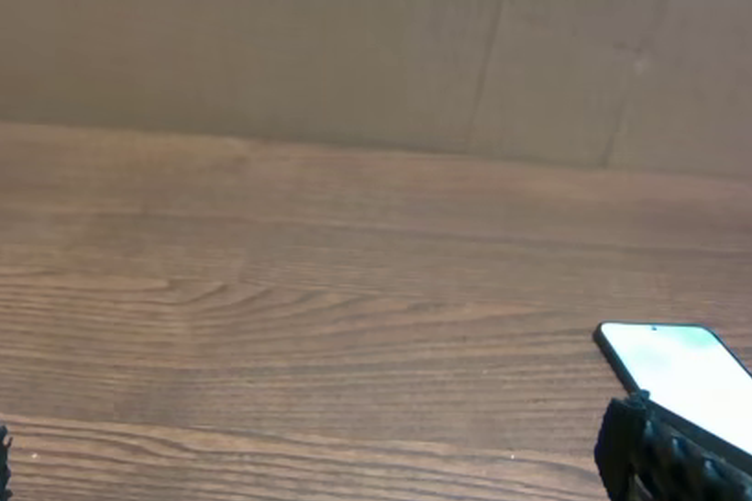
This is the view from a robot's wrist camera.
Query: Estimate the distance between the fingertips and the phone at (703, 377). Measure in millimetres. Roughly is fine.
Result: 348 millimeters.
